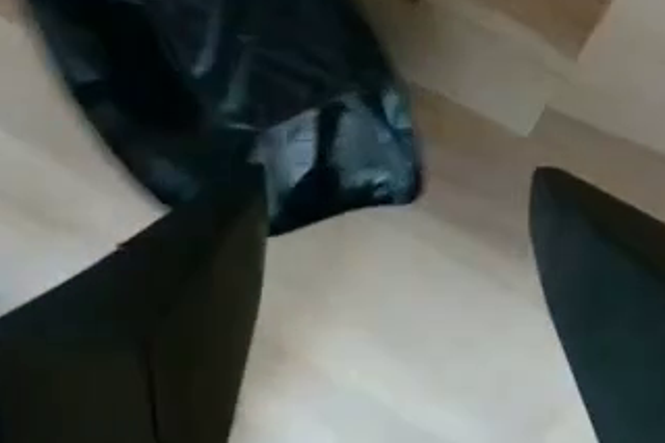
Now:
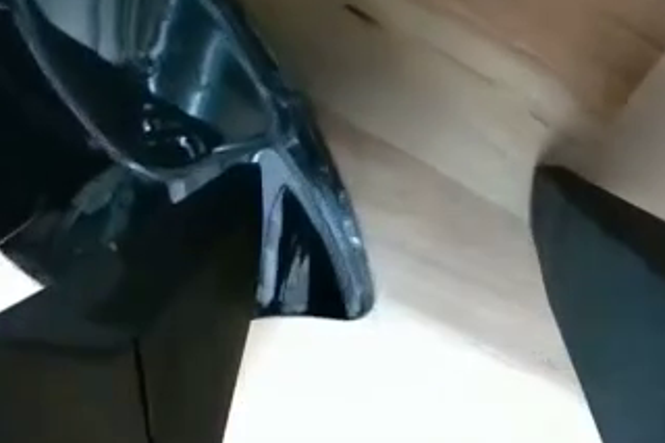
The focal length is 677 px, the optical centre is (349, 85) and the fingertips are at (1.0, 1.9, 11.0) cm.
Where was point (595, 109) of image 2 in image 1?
[563, 49]
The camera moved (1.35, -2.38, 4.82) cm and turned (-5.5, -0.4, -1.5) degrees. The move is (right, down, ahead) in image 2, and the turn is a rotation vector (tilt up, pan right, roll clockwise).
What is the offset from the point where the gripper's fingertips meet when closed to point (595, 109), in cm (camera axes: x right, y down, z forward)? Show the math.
Match in image 1: (563, 49)
Lens distortion: small
With the camera's turn undone = (563, 49) rotated by (5.5, 0.4, 1.5) degrees = (572, -11)
Parallax in y = -11 - 109 = -120 px
Pixels from centre = -11 - 85 = -96 px
Depth = (focal length * move down - pixels from centre * move ahead) / parallax = (677 * (-2.38) - (-96) * 4.82) / (-120) = (-1611.26 - (-462.72)) / (-120) = -1148.54 / (-120) = 9.6 cm
Right of the camera = (x - centre x) * depth / focal length = (595 - 349) * 9.6 / 677 = 3.5 cm
Down from the camera = (y - centre y) * depth / focal length = (109 - 85) * 9.6 / 677 = 0.3 cm
From the fingertips = (right, down, depth) - fingertips = (3.5, 0.3, 9.6) - (1.0, 1.9, 11.0) = (2.5, -1.6, -1.4) cm
Between the fingers? no
